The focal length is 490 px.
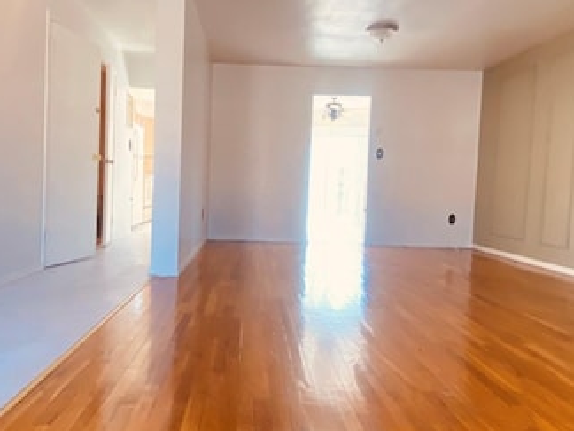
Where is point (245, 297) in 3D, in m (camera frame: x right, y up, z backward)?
(-0.28, -0.51, -3.07)

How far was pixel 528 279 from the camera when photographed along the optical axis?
4413 mm

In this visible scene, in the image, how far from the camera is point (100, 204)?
5622 millimetres

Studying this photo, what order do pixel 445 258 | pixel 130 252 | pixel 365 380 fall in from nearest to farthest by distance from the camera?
pixel 365 380 → pixel 130 252 → pixel 445 258

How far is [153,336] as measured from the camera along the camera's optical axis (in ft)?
7.09

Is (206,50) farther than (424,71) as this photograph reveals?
No

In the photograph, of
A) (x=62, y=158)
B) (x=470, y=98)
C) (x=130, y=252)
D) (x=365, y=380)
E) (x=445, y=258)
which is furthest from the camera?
(x=470, y=98)

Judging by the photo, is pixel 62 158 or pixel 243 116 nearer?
pixel 62 158

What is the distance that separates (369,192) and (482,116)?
68.2 inches

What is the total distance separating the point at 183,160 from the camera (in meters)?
3.71

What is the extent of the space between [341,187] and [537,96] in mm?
6685

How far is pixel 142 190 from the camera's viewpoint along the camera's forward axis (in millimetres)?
8144

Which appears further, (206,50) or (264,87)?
(264,87)

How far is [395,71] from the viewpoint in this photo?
21.6ft

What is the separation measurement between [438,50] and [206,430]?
17.3 feet

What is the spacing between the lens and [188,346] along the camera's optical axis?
204 cm

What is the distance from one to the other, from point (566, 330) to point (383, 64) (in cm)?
447

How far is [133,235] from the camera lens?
640 centimetres

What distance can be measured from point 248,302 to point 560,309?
196 centimetres

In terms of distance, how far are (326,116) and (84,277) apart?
7.82 meters

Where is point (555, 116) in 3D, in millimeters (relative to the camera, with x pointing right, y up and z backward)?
(2593, 977, -5023)

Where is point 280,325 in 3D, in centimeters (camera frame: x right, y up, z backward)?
(-4, -55, -246)

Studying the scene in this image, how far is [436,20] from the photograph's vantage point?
180 inches
